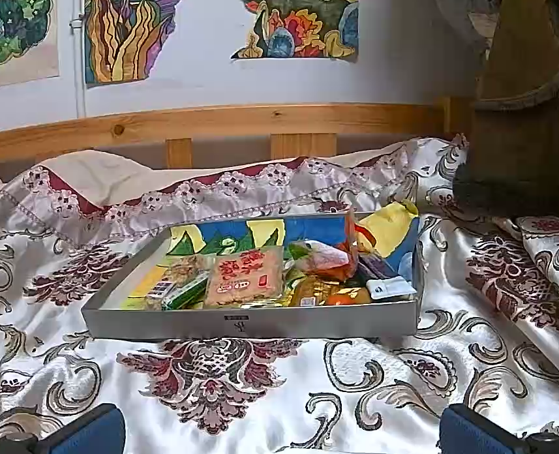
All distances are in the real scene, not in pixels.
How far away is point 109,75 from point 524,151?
758mm

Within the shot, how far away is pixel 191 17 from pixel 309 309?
26.92 inches

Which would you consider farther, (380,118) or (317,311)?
(380,118)

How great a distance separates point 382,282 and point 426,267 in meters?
0.103

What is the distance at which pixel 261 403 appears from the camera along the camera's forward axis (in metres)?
0.392

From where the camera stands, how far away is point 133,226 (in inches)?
31.43

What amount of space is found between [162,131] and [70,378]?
57.3 centimetres

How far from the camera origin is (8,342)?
492 millimetres

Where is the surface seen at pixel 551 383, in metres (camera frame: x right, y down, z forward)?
(0.239, 0.130, 0.363)

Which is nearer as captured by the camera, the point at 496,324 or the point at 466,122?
the point at 496,324

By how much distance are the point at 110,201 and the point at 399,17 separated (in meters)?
0.655

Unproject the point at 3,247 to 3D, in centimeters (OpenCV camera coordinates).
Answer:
(-40.9, 1.9, 64.4)

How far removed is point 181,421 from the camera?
373mm

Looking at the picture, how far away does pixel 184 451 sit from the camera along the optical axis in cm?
34.0

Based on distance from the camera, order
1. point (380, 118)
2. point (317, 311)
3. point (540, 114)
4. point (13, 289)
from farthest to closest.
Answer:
point (380, 118), point (13, 289), point (540, 114), point (317, 311)

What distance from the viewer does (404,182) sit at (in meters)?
0.688

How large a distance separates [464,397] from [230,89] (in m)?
0.733

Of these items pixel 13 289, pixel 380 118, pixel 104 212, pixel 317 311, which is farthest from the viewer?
pixel 380 118

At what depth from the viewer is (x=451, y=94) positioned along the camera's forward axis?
0.942 metres

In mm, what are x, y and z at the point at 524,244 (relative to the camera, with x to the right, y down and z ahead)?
(272, 13, 497)

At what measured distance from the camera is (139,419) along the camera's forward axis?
0.371m

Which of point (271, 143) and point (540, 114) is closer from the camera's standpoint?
point (540, 114)

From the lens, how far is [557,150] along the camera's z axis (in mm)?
503
